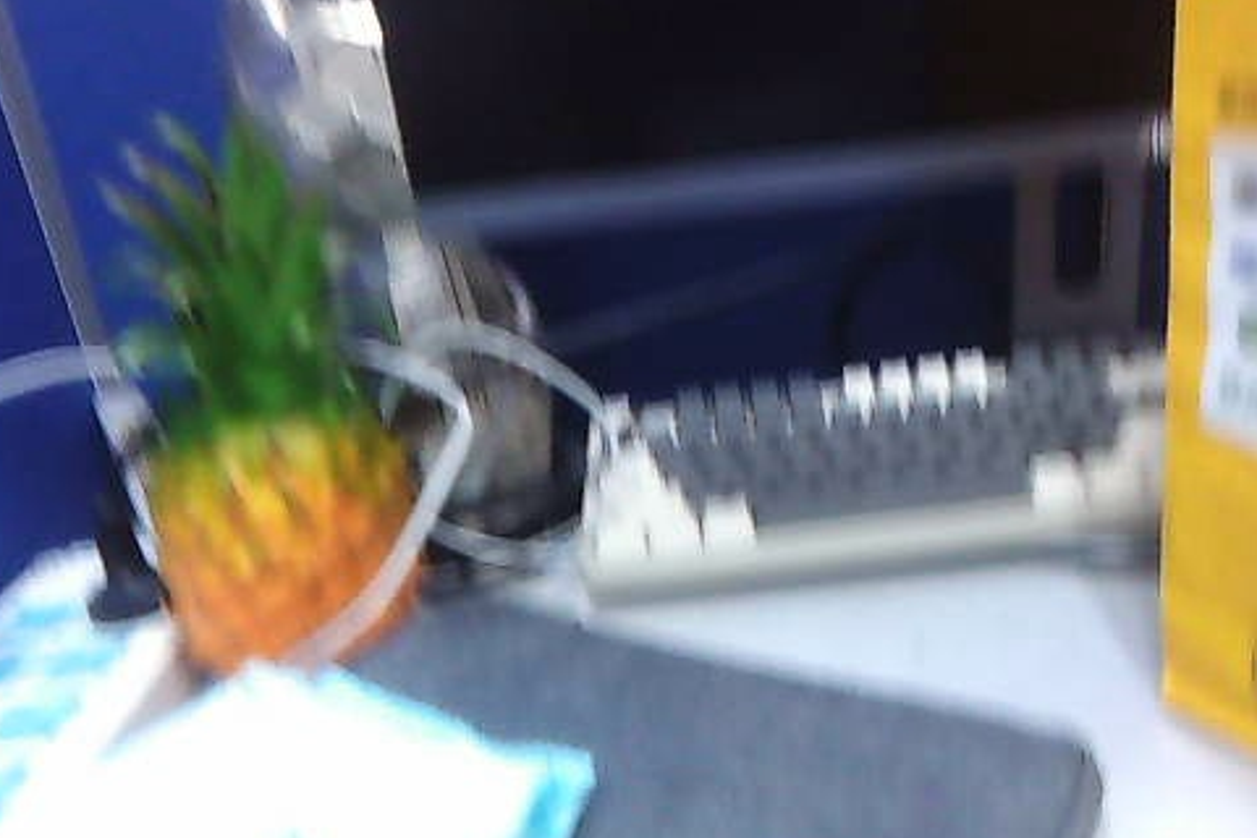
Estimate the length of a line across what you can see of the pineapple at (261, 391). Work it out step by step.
True size ≈ 17.8 cm
Opposite edges: (220, 161), (306, 635)
Size in pixels = √((306 - 220)² + (635 - 161)²) = 482 px
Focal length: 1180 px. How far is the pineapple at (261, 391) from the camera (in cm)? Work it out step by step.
Depth = focal length · true size / size in pixels = 1180 · 17.8 / 482 = 43.6 cm
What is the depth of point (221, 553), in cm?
44.5
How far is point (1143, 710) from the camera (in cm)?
41.8
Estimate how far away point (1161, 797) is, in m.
0.38
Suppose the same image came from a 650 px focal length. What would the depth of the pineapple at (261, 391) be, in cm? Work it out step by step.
Depth = focal length · true size / size in pixels = 650 · 17.8 / 482 = 24.0 cm
